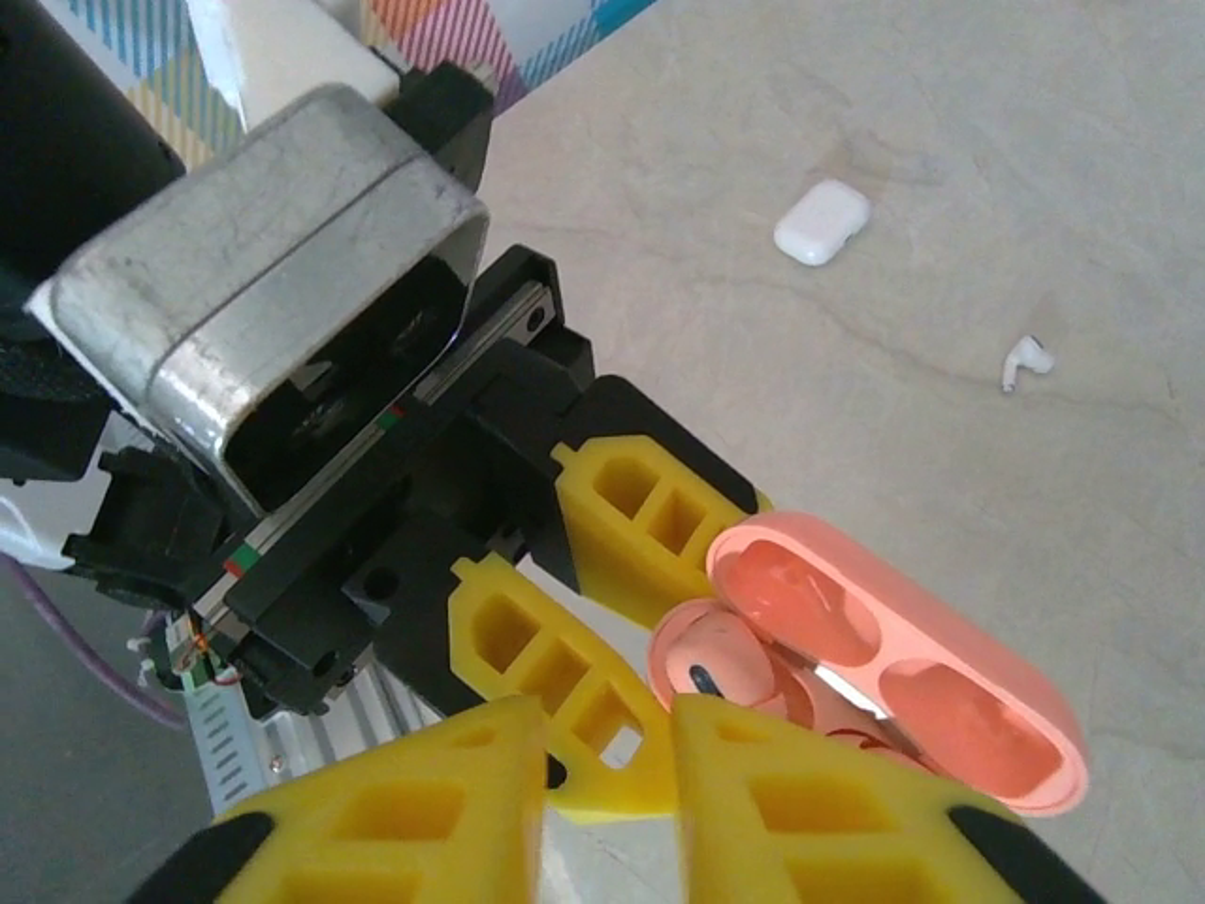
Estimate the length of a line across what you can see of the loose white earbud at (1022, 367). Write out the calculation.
True span ≈ 3.0 cm
Endpoints: (1002, 388), (1043, 347)
Span in pixels = √((1043 − 1002)² + (388 − 347)²) = 58 px
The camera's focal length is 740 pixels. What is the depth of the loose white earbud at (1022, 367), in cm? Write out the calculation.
Distance = focal length × true span ÷ span in pixels = 740 × 3.0 ÷ 58 = 38.3 cm
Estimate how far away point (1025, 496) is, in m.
0.39
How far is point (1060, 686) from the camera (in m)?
0.35
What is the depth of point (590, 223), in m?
0.56
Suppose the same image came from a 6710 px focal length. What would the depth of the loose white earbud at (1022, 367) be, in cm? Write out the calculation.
Distance = focal length × true span ÷ span in pixels = 6710 × 3.0 ÷ 58 = 347.1 cm
